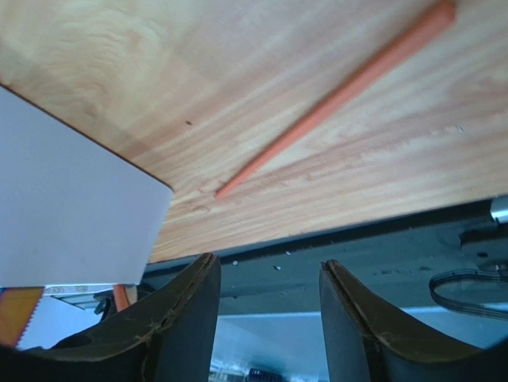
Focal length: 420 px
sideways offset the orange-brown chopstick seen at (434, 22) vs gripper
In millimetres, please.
right 54 mm
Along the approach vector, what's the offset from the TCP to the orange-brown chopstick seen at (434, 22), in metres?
0.050 m
